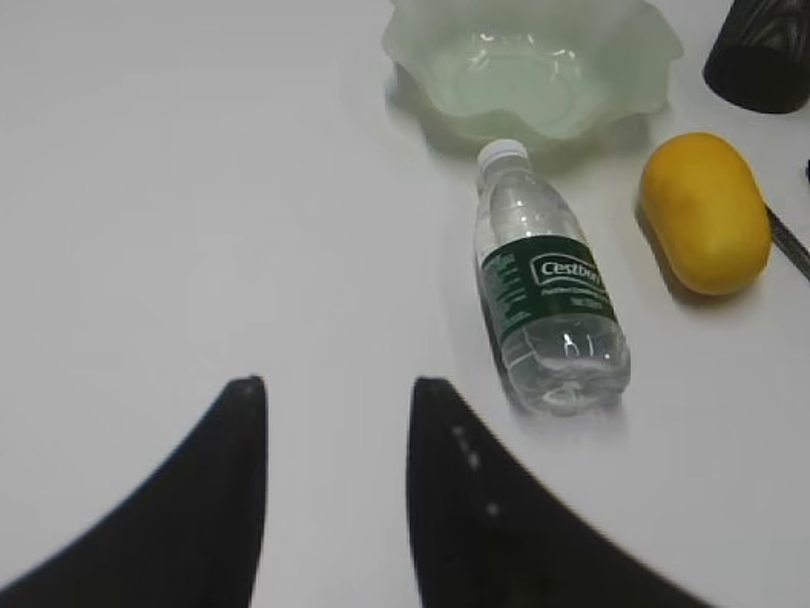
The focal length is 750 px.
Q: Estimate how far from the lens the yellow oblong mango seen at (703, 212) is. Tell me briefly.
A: I'd estimate 16.8 in.
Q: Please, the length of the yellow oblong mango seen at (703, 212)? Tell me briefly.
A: 3.9 in or so.
